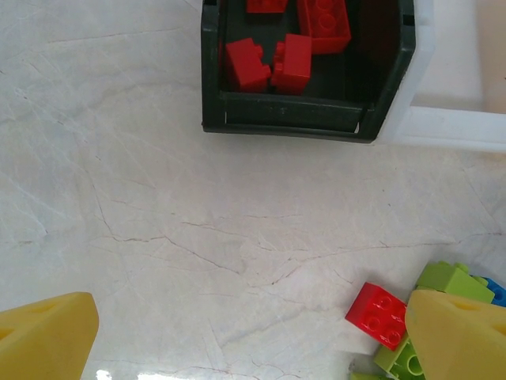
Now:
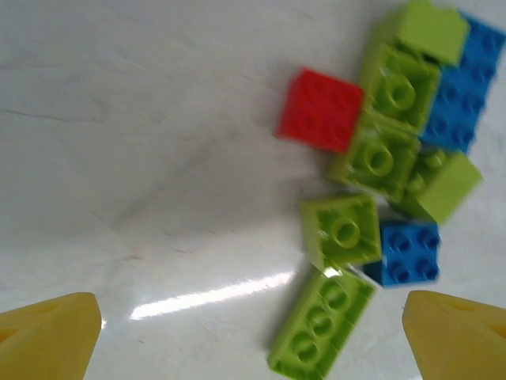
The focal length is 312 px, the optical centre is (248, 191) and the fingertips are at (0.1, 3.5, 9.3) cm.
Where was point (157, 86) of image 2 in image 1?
[281, 263]
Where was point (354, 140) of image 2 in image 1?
[401, 344]
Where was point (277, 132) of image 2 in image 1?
[349, 317]
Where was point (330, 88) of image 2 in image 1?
[391, 303]
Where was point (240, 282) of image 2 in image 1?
out of view
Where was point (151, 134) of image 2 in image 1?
[266, 291]
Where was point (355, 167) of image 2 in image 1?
[397, 362]
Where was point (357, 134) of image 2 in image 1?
[404, 342]
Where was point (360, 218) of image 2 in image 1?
out of view
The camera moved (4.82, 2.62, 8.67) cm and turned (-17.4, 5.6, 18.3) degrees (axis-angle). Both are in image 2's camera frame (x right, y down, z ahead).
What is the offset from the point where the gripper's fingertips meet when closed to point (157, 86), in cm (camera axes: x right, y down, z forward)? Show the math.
Same point in image 1: (281, 263)
Lens distortion: small
Without the rotation = (281, 263) rotated by (17.4, -5.6, -18.3) degrees = (256, 160)
Parallax in x = 256 - 157 = 99 px
Pixels from centre = 256 - 248 = 8 px
Depth = (focal length · move right - pixels from centre · move ahead) / parallax = (312 · 4.82 - 8 · 8.67) / 99 = (1503.84 - 69.36) / 99 = 1434.48 / 99 = 14.5 cm
Right of the camera = (x - centre x) · depth / focal length = (157 - 248) · 14.5 / 312 = -4.2 cm
Down from the camera = (y - centre y) · depth / focal length = (86 - 191) · 14.5 / 312 = -4.9 cm
Offset = (right, down, depth) - fingertips = (-4.2, -4.9, 14.5) - (0.1, 3.5, 9.3) = (-4.3, -8.4, 5.2) cm
Between the fingers? no
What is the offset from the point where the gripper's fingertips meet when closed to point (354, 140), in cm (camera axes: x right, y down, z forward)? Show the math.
Same point in image 1: (401, 344)
Lens distortion: small
Without the rotation = (401, 344) rotated by (17.4, -5.6, -18.3) degrees = (377, 193)
Parallax in y = 193 - 140 = 53 px
Pixels from centre = 193 - 191 = 2 px
Depth = (focal length · move down - pixels from centre · move ahead) / parallax = (312 · 2.62 - 2 · 8.67) / 53 = (817.44 - 17.34) / 53 = 800.1 / 53 = 15.1 cm
Right of the camera = (x - centre x) · depth / focal length = (354 - 248) · 15.1 / 312 = 5.1 cm
Down from the camera = (y - centre y) · depth / focal length = (140 - 191) · 15.1 / 312 = -2.5 cm
Offset = (right, down, depth) - fingertips = (5.1, -2.5, 15.1) - (0.1, 3.5, 9.3) = (5.0, -6.0, 5.8) cm
Between the fingers? no
